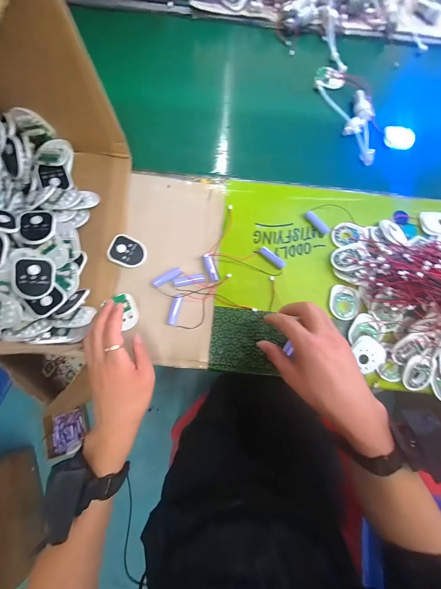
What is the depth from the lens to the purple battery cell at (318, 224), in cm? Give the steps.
Edges: (306, 212), (328, 234)
Physical span parallel to the image plane ≈ 5.5 cm
Span in pixels = √((328 - 306)² + (234 - 212)²) = 31 px
Focal length ≈ 260 px
Distance from the camera = focal length · physical span / span in pixels = 260 · 5.5 / 31 = 46.1 cm
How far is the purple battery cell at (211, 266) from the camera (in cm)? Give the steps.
Edges: (206, 254), (215, 282)
Physical span parallel to the image plane ≈ 5.0 cm
Span in pixels = √((215 - 206)² + (282 - 254)²) = 29 px
Distance from the camera = focal length · physical span / span in pixels = 260 · 5.0 / 29 = 44.8 cm
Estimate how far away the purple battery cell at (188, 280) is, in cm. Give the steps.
Edges: (172, 282), (204, 278)
Physical span parallel to the image plane ≈ 5.4 cm
Span in pixels = √((204 - 172)² + (282 - 278)²) = 32 px
Distance from the camera = focal length · physical span / span in pixels = 260 · 5.4 / 32 = 43.9 cm
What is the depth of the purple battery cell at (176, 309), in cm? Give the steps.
Edges: (178, 295), (170, 325)
Physical span parallel to the image plane ≈ 5.1 cm
Span in pixels = √((178 - 170)² + (325 - 295)²) = 31 px
Distance from the camera = focal length · physical span / span in pixels = 260 · 5.1 / 31 = 42.8 cm
